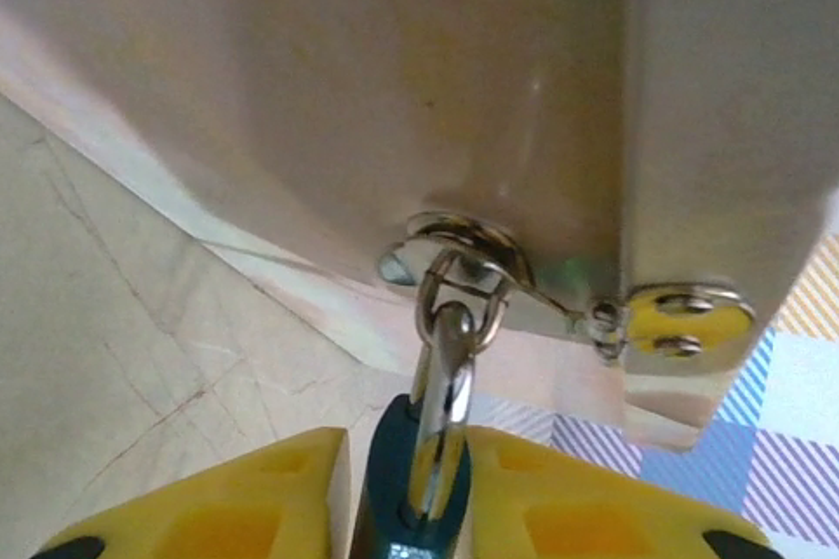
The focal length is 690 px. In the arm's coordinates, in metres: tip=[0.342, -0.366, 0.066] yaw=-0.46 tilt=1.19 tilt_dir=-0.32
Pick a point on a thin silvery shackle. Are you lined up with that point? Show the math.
Thin silvery shackle: pixel (448, 378)
Going straight down, the gripper lands at: (136, 393)
Offset right in the image ≈ -0.012 m (measured in the arm's xy plane; from this camera angle, the point appears right of the landing spot)
Offset up in the image ≈ 0.023 m
Image right, in the arm's axes = (cos(yaw), sin(yaw)) = (cos(-0.46), sin(-0.46)) = (0.896, -0.444)
Image up, in the arm's axes = (-sin(yaw), cos(yaw)) = (0.444, 0.896)
Move = offset right × image right + offset up × image up = -0.012 × (0.896, -0.444) + 0.023 × (0.444, 0.896) = (-0.001, 0.026) m
New position = tip + move = (0.342, -0.366) + (-0.001, 0.026) = (0.341, -0.340) m
Distance to move = √((-0.001)² + 0.026²) = 0.026 m
Lined up (within 0.02 m)? 0.026 ≥ 0.02, so no
